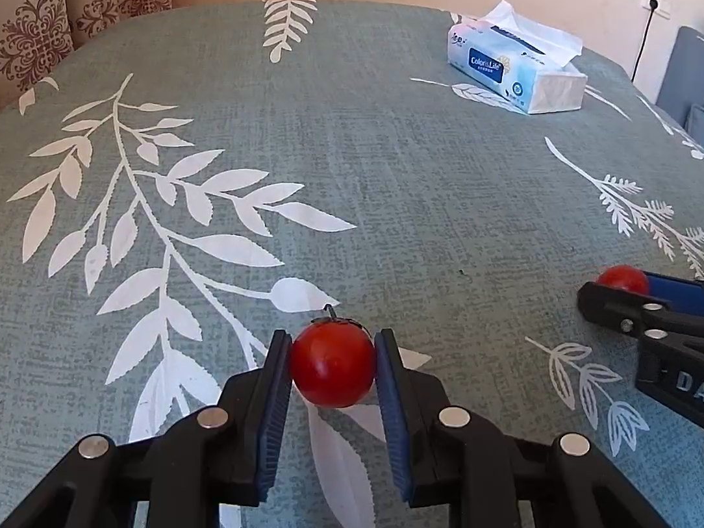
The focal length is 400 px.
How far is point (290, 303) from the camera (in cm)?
16.7
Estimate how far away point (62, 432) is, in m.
0.112
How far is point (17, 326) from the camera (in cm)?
13.8
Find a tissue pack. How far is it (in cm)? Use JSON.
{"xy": [516, 68], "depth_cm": 30.2}
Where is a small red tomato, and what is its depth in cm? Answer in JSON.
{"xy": [332, 365], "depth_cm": 10.8}
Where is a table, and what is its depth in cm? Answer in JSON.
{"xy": [338, 175], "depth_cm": 23.2}
